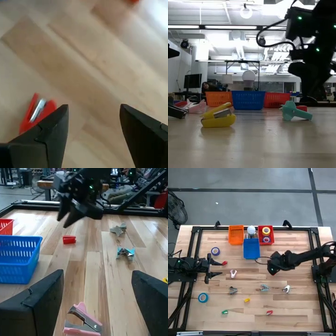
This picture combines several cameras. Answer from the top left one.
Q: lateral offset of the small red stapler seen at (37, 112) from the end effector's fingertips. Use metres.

0.052 metres left

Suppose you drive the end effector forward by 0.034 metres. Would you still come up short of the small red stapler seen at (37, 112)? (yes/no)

no

